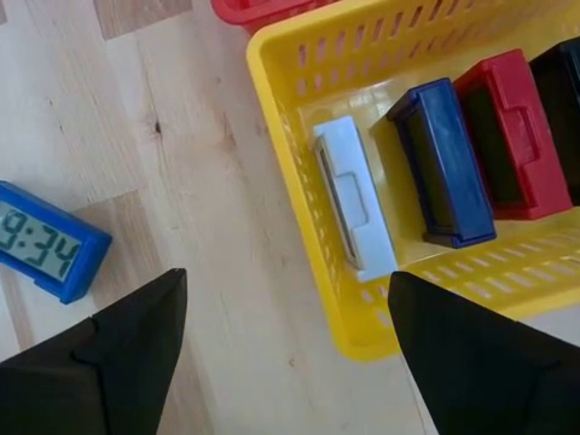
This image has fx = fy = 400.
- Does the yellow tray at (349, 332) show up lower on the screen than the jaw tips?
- yes
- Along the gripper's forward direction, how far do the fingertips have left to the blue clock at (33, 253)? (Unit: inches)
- 2.7in
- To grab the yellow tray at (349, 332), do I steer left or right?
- right
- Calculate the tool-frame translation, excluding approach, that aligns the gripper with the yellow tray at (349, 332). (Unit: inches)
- 0.8in to the right and 1.0in down
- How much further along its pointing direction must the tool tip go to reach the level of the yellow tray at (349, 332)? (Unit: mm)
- 14mm
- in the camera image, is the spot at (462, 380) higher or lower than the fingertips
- lower
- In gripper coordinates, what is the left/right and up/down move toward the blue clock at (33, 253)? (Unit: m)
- 0.114m to the left and 0.023m down
